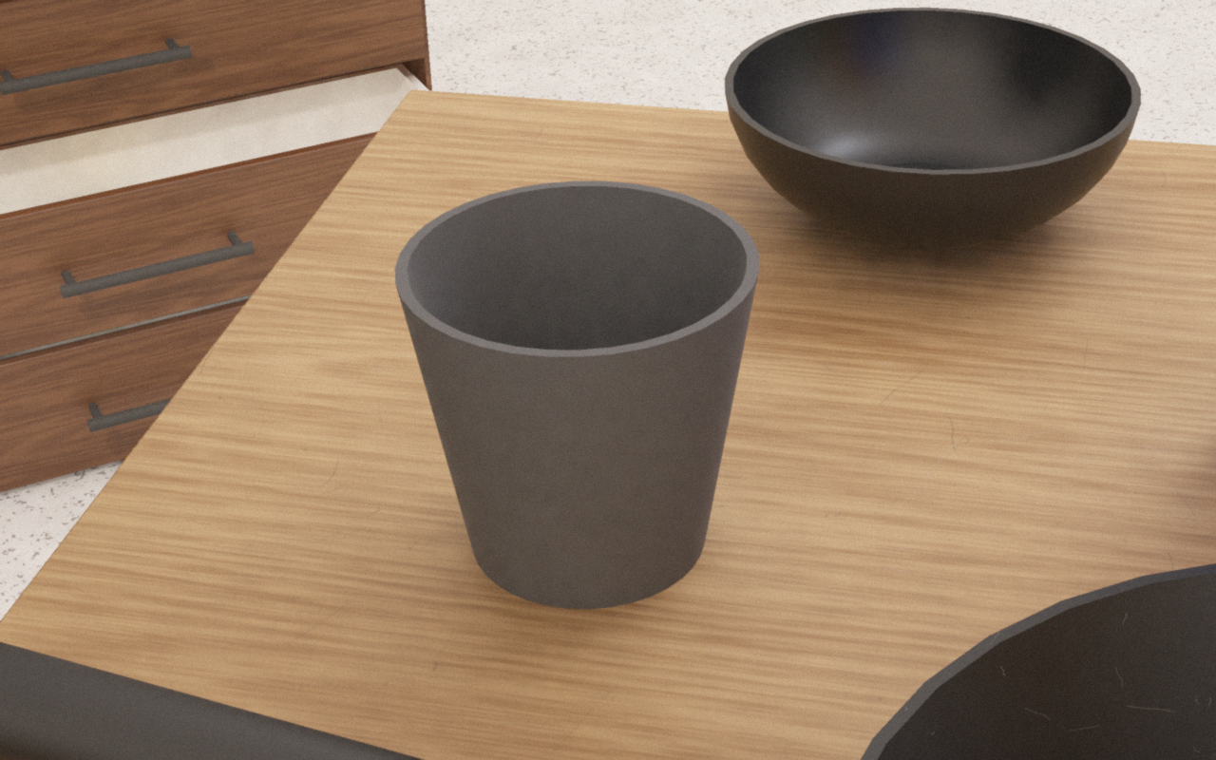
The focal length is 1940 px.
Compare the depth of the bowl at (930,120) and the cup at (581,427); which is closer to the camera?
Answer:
the cup
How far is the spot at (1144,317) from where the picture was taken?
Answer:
61.0 cm
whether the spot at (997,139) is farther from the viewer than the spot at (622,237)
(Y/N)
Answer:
Y
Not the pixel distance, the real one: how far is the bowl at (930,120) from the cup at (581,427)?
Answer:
30.5 cm
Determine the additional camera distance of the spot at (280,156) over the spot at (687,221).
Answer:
115.4 cm
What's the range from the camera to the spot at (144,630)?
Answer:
49.3 cm
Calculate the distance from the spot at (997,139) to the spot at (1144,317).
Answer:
11.6 cm
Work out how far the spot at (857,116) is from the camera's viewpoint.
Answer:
71.0 cm
